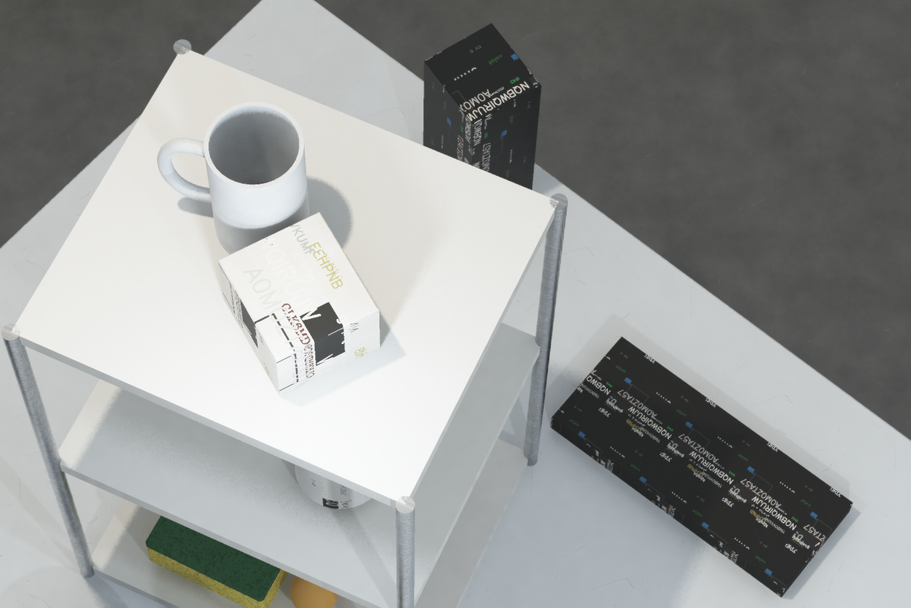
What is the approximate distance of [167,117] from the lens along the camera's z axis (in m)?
1.78

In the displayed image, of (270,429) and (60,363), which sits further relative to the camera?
(60,363)

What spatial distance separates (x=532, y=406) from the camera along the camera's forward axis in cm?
206.1

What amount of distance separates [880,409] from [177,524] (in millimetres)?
1074

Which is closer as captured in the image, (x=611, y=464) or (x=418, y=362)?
(x=418, y=362)

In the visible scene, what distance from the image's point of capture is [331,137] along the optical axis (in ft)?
5.84

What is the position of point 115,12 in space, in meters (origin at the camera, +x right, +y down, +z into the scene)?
(-0.416, -0.357, 3.105)

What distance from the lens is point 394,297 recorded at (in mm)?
1725

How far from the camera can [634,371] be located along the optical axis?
2.19 m

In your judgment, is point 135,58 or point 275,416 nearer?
point 275,416

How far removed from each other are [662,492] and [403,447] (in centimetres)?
51.0

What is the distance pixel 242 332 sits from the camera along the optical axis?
5.615 feet

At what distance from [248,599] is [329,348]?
1.518 ft

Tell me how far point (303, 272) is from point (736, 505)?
606 mm

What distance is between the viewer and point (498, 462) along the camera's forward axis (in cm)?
215.6

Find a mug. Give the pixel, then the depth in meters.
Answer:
[246,159], 1.725 meters

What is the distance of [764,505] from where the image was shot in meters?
2.13

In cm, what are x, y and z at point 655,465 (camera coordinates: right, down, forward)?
(16.9, 13.6, 214.8)
